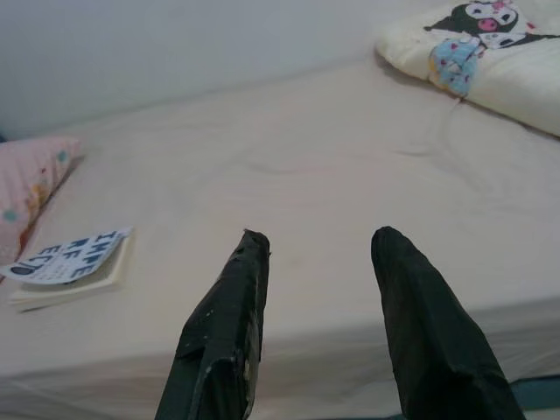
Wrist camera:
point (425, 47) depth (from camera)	80 cm
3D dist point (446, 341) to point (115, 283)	63 cm
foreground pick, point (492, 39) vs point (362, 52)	point (492, 39)
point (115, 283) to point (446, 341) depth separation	53 cm
